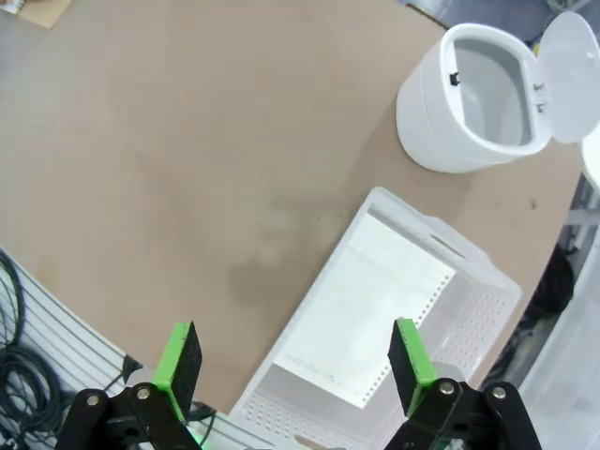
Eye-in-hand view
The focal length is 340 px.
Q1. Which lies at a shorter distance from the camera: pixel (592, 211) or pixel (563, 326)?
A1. pixel (592, 211)

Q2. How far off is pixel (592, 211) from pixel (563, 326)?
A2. 94.8 centimetres

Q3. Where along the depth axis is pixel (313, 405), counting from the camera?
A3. 39.3 centimetres

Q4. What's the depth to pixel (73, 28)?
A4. 36.3 centimetres

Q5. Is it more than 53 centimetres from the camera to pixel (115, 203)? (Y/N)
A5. N

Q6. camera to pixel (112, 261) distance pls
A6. 37.9 centimetres

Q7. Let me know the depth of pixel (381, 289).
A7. 39.0 centimetres

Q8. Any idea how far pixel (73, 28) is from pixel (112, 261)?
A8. 36.2 centimetres

